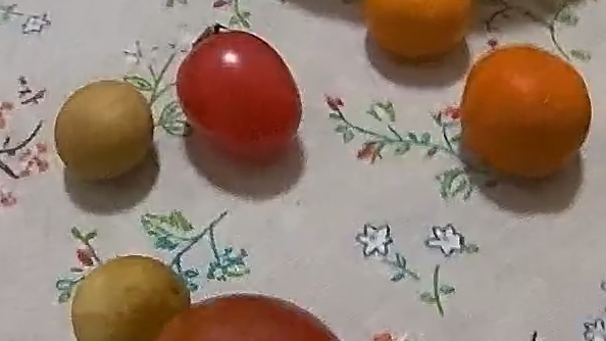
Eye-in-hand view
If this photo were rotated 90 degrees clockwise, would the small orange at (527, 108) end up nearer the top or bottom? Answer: Bottom.
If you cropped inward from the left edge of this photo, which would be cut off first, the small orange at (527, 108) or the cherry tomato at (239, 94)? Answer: The cherry tomato.
